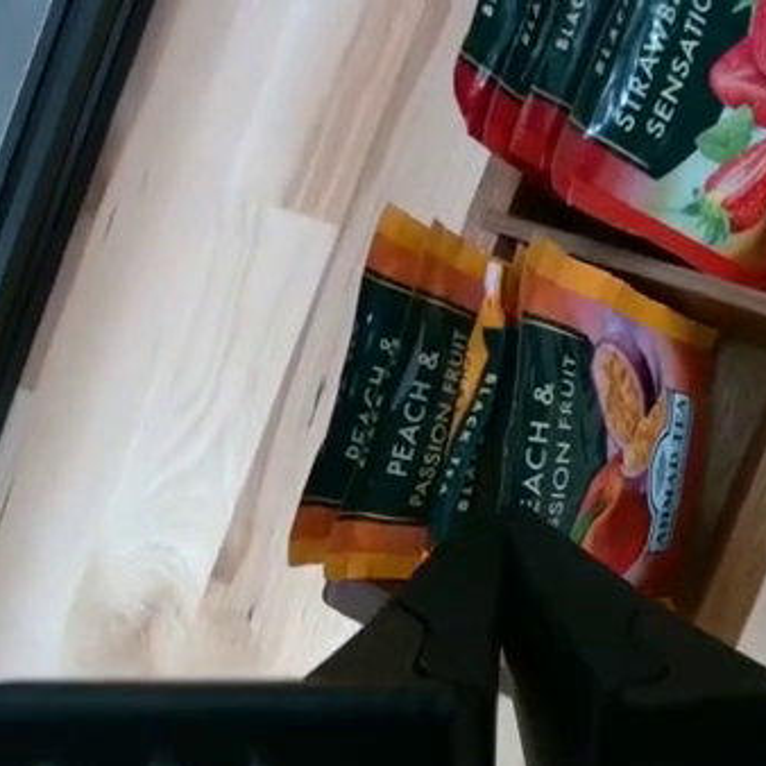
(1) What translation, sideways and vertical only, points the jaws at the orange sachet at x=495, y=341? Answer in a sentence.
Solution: The sideways and vertical offset from the gripper's axis to the orange sachet at x=495, y=341 is 0.0 cm left and 2.5 cm up.
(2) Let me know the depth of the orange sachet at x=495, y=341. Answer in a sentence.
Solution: Along the camera's viewing axis, the orange sachet at x=495, y=341 is 12.5 cm out.
